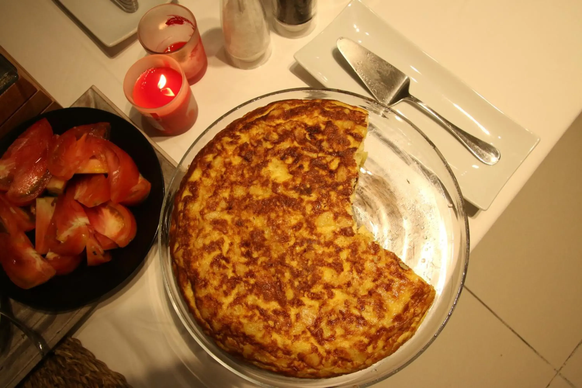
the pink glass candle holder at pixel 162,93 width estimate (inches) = 2.4
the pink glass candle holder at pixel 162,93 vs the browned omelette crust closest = browned omelette crust
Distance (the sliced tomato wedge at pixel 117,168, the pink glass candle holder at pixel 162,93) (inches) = 3.9
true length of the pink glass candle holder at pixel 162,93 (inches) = 3.5
